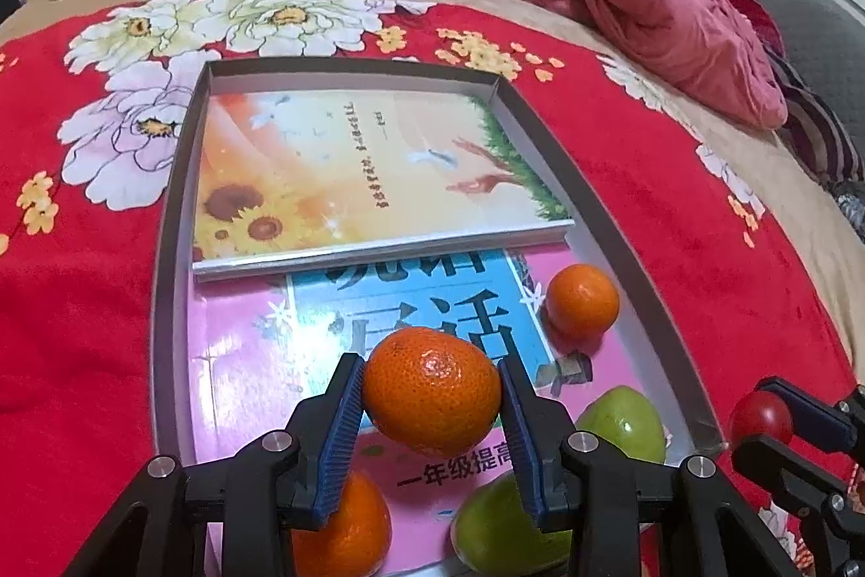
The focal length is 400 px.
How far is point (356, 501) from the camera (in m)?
0.097
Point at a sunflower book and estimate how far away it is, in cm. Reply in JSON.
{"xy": [365, 181], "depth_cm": 20.8}
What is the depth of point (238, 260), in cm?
15.6
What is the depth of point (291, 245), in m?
0.169
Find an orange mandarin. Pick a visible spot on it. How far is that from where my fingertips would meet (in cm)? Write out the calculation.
Where the fingertips would meet: at (433, 365), depth: about 13.1 cm
Orange mandarin: at (432, 390), depth: about 10.0 cm
Forward = object depth - fingertip depth = 10.0 - 13.1 = -3.1 cm
Right of the fingertips: about 0.0 cm
Down from the fingertips: about -0.1 cm
Total distance = sqrt(forward^2 + right^2 + down^2) = sqrt((-3.1)^2 + 0.0^2 + (-0.1)^2) = 3.1 cm
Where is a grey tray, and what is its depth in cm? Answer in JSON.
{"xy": [178, 181], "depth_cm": 15.9}
